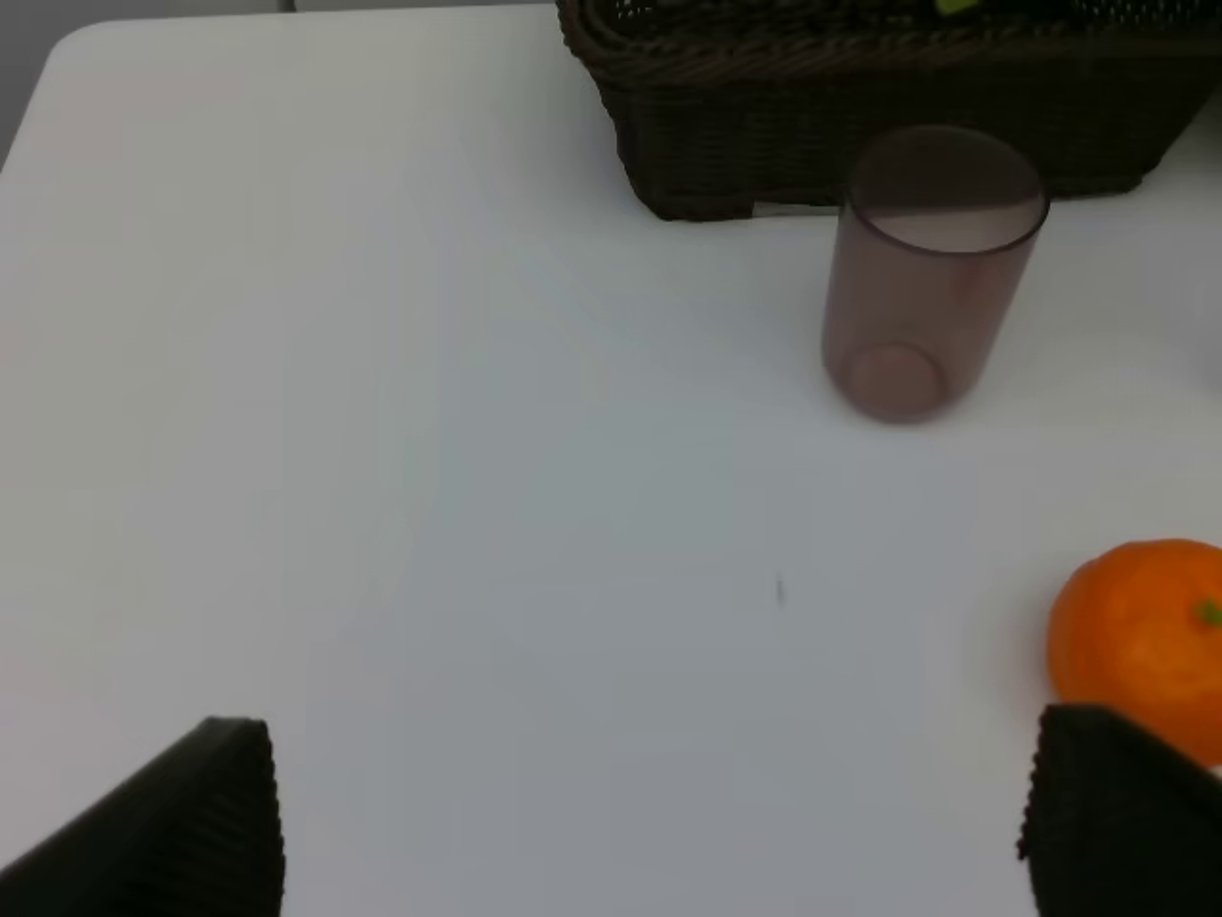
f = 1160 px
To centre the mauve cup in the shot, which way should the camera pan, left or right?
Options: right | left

right

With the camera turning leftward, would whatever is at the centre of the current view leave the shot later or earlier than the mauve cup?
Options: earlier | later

later

